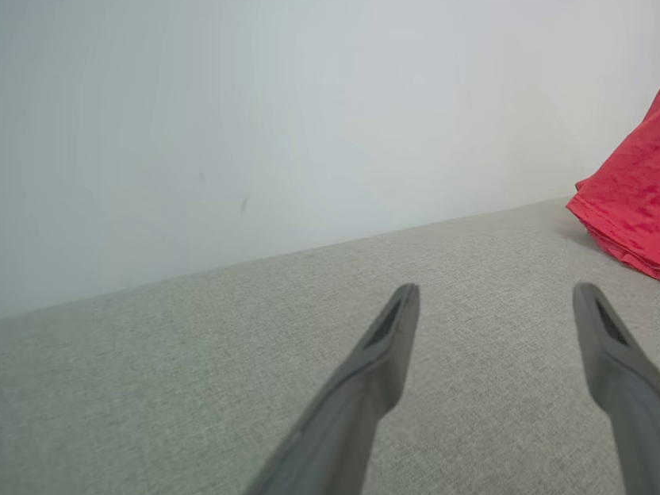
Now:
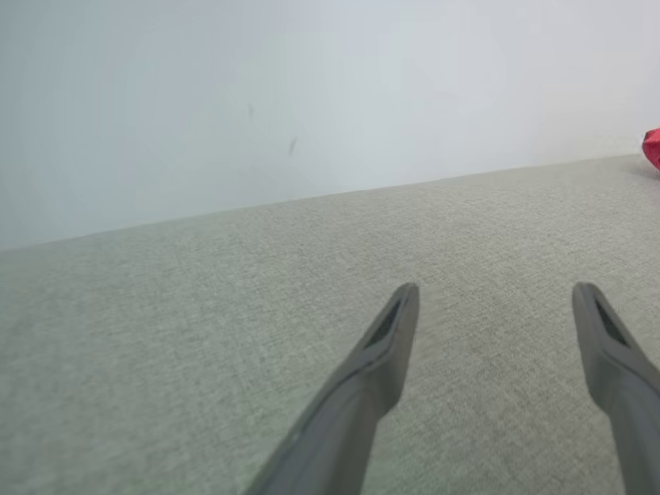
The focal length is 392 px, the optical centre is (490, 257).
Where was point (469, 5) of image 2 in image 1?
[413, 78]
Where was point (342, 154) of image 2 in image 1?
[290, 214]
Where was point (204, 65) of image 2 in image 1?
[155, 140]
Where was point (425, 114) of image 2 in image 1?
[373, 175]
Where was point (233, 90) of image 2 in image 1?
[183, 160]
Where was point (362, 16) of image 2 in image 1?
[309, 91]
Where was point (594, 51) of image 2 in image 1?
[537, 113]
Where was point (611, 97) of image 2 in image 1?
[555, 152]
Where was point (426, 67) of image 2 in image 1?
[373, 133]
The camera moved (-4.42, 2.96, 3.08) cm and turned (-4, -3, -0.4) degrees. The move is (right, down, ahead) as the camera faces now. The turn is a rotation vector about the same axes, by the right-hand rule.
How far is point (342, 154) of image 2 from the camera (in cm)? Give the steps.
Same point in image 1: (290, 214)
Lens distortion: small
With the camera's turn undone = (290, 214) rotated by (4, 3, 0.4) degrees = (314, 186)
Disparity in y = 186 - 154 = 32 px
Pixels from centre = 186 - 257 = -71 px
Depth = (focal length · move down - pixels from centre · move ahead) / disparity = (392 · 2.96 - (-71) · 3.08) / 32 = (1160.32 - (-218.68)) / 32 = 1379 / 32 = 43.1 cm
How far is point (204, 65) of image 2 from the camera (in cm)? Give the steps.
Same point in image 1: (155, 140)
Lens distortion: too large to triangulate
Estimated depth ≈ 32.4 cm
